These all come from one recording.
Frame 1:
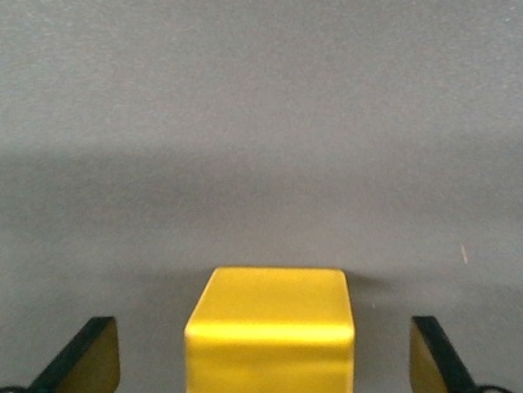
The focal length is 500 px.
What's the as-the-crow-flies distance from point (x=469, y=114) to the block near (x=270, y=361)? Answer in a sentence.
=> The distance separating point (x=469, y=114) and the block near (x=270, y=361) is roughly 0.108 m.
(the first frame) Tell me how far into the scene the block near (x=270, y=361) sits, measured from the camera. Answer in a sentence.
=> The range from the camera to the block near (x=270, y=361) is 0.148 m.
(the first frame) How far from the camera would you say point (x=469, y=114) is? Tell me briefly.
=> Point (x=469, y=114) appears at a camera distance of 0.174 m.
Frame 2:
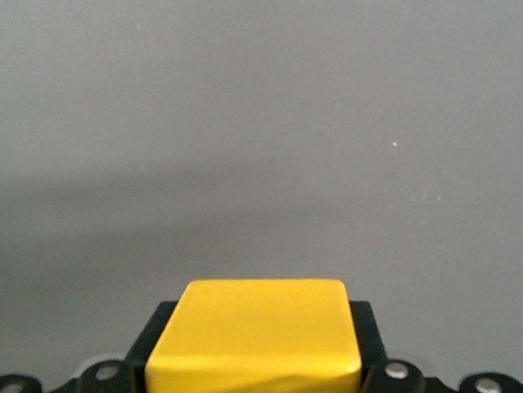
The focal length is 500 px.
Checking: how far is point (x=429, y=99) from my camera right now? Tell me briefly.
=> The scene depth at point (x=429, y=99) is 0.530 m.
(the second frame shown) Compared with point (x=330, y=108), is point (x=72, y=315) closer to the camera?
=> No.
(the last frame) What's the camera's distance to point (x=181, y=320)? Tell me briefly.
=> Point (x=181, y=320) lies at roughly 0.138 m from the camera.
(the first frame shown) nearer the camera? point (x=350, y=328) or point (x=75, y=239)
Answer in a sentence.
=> Of point (x=350, y=328) and point (x=75, y=239), the lower depth value goes to point (x=350, y=328).
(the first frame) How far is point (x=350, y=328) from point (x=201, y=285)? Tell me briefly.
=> Straight-line distance, point (x=350, y=328) to point (x=201, y=285): 0.067 m.
